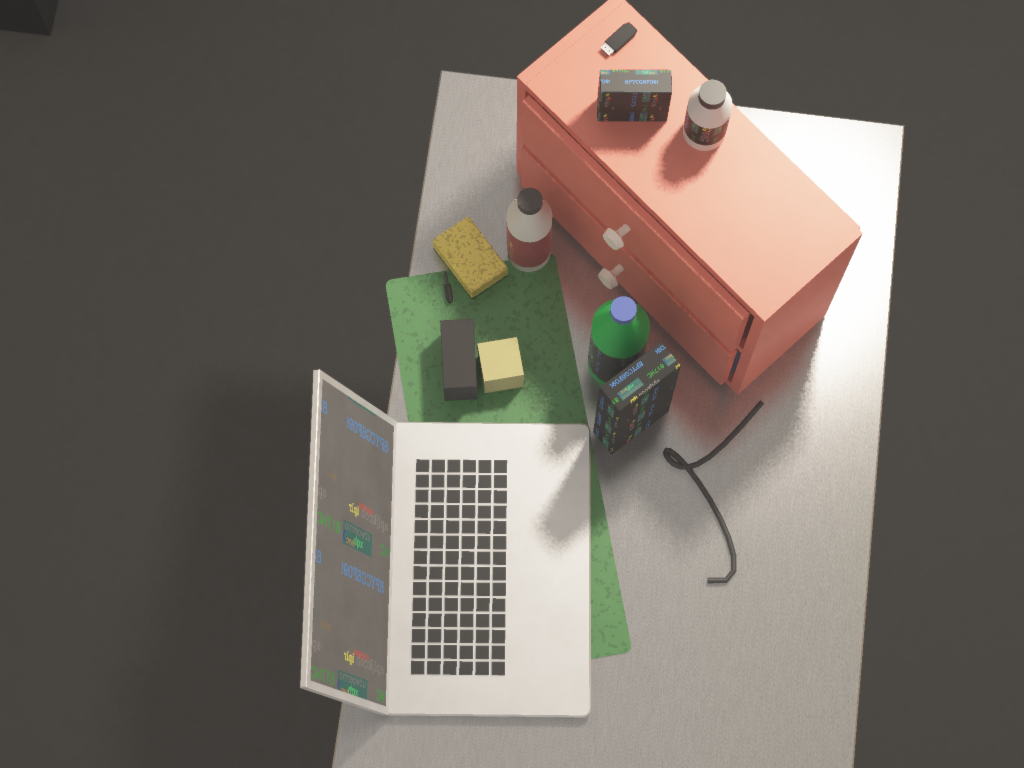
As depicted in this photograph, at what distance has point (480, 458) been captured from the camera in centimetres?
243.8

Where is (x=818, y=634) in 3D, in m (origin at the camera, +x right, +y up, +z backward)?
(0.366, -0.299, -2.386)

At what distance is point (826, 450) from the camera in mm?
2455

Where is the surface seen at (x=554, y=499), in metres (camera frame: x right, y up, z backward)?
(0.052, -0.140, -2.422)

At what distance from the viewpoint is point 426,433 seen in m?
2.447

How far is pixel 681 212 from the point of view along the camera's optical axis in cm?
225.0

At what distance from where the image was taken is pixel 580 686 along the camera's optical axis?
2.355 metres

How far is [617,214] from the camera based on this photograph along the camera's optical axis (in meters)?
2.320

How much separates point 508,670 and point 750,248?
57.4 cm

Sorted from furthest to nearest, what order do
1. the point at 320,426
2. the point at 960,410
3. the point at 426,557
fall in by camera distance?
the point at 960,410 > the point at 426,557 > the point at 320,426

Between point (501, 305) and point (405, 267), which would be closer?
point (501, 305)

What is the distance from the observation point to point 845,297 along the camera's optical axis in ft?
8.249

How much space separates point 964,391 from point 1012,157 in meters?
0.443

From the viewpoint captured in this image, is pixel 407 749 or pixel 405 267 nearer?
pixel 407 749

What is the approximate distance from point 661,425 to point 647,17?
1.317 metres

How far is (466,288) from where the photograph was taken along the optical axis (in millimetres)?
2496

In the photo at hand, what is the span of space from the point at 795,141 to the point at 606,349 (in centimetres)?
43.8
